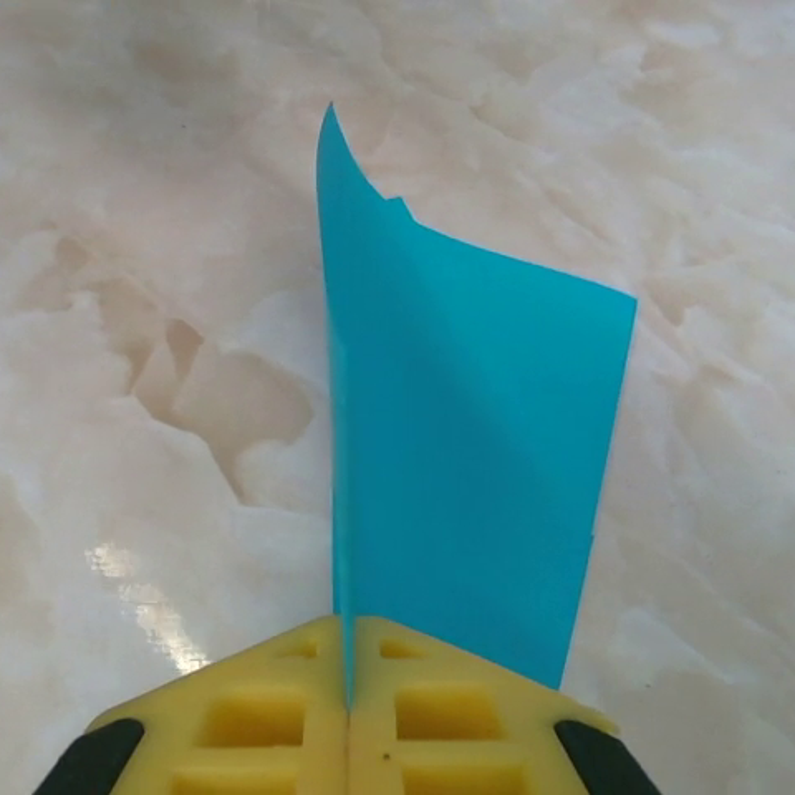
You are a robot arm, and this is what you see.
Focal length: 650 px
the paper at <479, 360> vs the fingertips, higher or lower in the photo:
higher
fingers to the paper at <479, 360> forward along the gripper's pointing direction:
6.8 cm
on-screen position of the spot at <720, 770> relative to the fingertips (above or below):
below
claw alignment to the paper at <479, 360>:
right 2.9 cm; up 1.8 cm
